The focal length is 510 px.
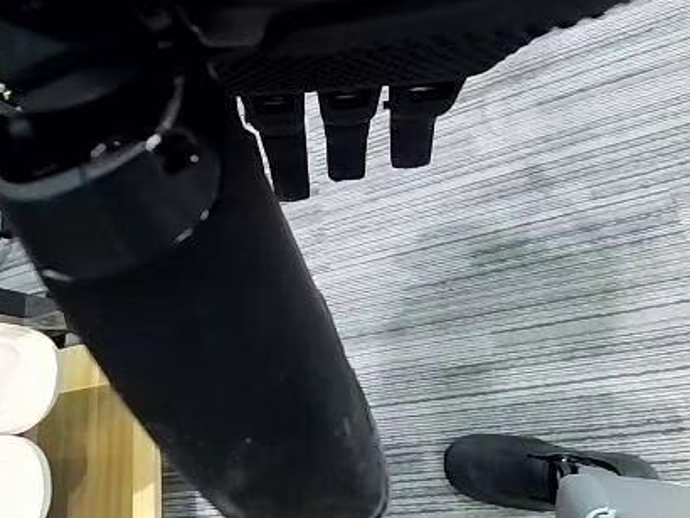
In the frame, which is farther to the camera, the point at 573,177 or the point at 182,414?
the point at 573,177

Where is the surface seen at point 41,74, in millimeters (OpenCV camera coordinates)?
(-36, -22, 55)

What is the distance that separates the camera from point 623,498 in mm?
357

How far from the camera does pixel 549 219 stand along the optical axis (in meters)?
0.660

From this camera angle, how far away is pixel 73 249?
0.062m

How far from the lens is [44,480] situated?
0.406 m

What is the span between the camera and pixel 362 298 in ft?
2.296

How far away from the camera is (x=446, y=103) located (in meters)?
0.107

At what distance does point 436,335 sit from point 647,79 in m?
0.407

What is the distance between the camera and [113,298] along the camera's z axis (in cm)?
6.9

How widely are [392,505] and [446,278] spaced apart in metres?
0.282

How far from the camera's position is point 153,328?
0.075m

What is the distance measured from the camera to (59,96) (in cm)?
5.6

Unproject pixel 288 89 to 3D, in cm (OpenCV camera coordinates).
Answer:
(-0.9, -2.6, 7.5)

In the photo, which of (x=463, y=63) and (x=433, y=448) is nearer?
(x=463, y=63)

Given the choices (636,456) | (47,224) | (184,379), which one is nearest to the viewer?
(47,224)

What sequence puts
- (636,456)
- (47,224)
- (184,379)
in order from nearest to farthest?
(47,224) < (184,379) < (636,456)

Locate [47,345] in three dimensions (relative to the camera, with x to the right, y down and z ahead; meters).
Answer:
(-0.286, 0.084, 0.460)

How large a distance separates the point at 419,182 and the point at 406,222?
0.200 feet

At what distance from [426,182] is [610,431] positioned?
35.7 cm

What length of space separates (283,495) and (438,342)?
56.3cm

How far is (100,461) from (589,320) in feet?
2.058

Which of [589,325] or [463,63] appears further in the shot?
[589,325]
